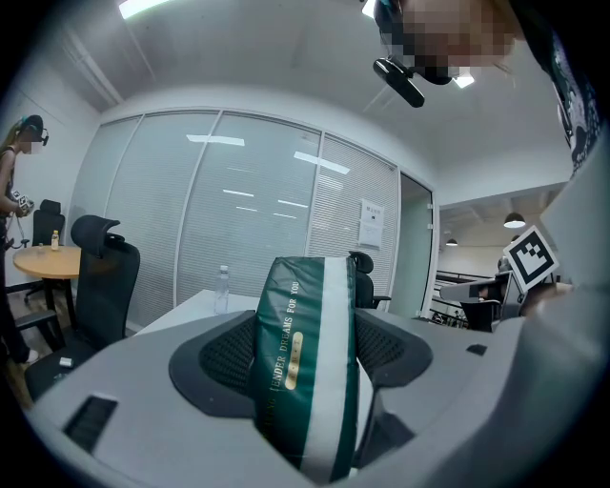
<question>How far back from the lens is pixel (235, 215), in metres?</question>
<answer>1.125 metres</answer>
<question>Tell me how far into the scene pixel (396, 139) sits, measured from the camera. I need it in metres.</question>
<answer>1.614 metres</answer>
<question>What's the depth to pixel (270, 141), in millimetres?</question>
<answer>1199 millimetres</answer>
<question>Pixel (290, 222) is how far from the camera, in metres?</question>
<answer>1.235 metres</answer>
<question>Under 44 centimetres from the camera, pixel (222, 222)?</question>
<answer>nope</answer>
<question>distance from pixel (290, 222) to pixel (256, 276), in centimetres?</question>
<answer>54.4 centimetres</answer>
